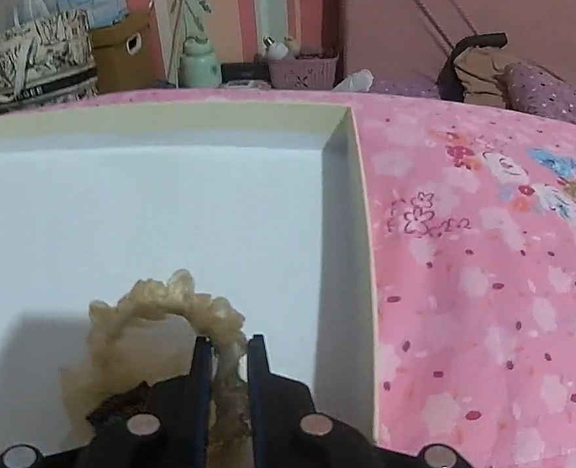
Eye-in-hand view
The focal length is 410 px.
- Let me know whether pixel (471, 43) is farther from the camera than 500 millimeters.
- yes
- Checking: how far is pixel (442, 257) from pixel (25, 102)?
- about 833 millimeters
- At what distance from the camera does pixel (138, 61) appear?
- about 971 millimeters
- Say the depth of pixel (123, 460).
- about 60 millimeters
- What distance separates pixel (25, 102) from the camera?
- about 679 millimeters
